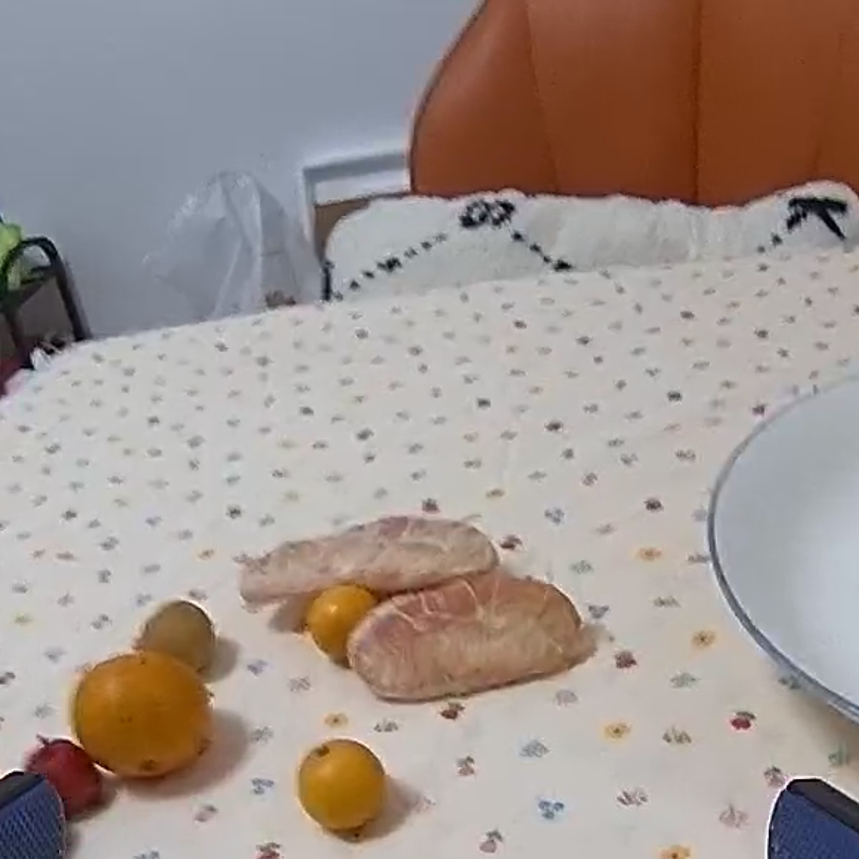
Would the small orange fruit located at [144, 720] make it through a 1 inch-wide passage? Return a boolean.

False

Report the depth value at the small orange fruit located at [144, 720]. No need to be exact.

13 inches.

